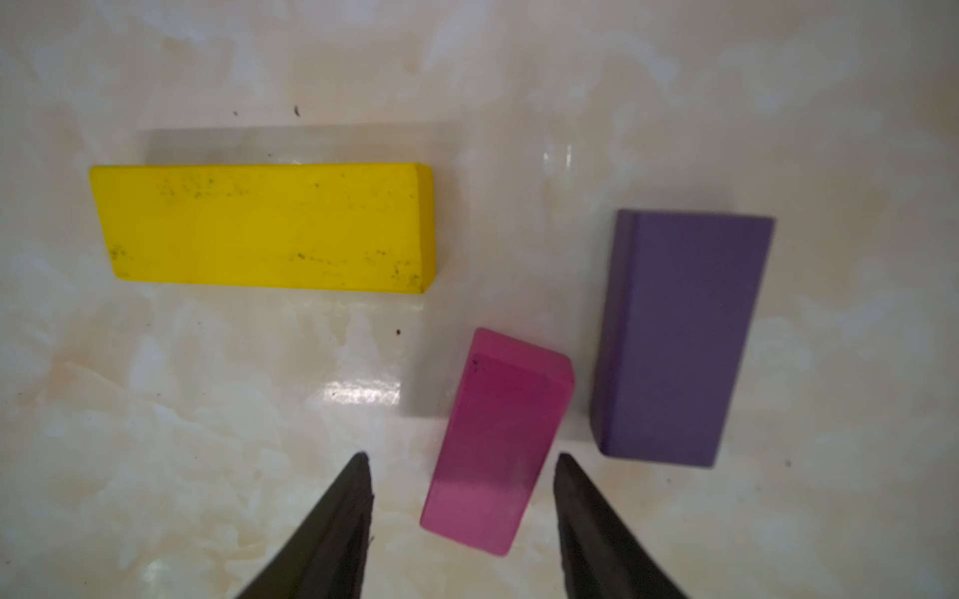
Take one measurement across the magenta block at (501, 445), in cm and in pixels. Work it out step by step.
True span ≈ 2.8 cm
Edge pixels: (447, 427), (545, 460)
Apparent span = sqrt((545 - 447)^2 + (460 - 427)^2) = 103 px
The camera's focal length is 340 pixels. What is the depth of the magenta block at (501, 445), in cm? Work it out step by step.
Depth = focal length * true span / apparent span = 340 * 2.8 / 103 = 9.2 cm
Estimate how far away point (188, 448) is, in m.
0.130
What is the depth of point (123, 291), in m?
0.118
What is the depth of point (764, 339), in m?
0.094
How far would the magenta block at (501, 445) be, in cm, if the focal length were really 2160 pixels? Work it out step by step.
Depth = focal length * true span / apparent span = 2160 * 2.8 / 103 = 58.7 cm
